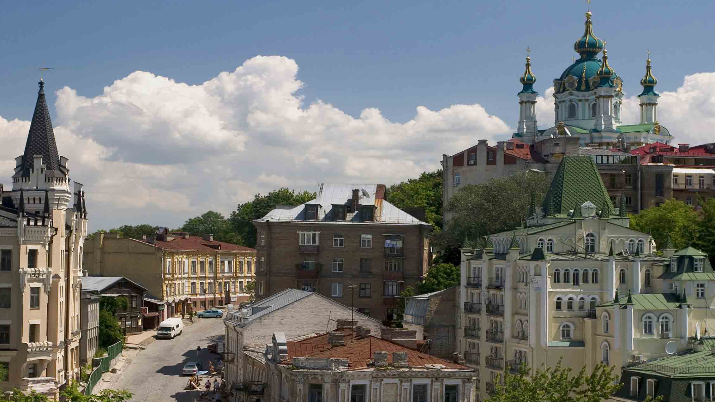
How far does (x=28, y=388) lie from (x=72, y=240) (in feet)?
46.3

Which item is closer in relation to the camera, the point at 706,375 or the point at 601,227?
the point at 706,375

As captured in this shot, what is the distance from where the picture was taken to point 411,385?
174 feet

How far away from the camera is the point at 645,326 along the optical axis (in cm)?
6725

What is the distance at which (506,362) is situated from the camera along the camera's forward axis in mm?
73214

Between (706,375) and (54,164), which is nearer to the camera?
(706,375)

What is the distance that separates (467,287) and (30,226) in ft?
102

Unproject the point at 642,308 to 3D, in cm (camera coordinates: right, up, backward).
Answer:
(1746, -656, -6732)

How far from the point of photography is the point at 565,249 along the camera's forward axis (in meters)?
75.9

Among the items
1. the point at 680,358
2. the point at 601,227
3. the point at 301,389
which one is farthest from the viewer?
the point at 601,227

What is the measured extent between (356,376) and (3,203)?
37.6 m

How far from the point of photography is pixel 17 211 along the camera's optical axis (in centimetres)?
7240

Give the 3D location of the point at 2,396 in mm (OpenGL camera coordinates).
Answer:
(-20303, -11158, -62446)

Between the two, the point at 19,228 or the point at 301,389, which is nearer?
the point at 301,389

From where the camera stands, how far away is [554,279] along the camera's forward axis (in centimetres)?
7128

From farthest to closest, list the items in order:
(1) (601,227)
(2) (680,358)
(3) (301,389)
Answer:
(1) (601,227) → (2) (680,358) → (3) (301,389)

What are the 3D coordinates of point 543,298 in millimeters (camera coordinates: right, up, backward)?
(11963, -6241, -70453)

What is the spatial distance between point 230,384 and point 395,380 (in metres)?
26.0

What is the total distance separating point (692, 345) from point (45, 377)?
4103 centimetres

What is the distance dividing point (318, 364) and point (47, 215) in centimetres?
2692

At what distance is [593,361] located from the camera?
228 ft

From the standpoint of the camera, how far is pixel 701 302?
69987 mm

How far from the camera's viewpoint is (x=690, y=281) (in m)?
69.6
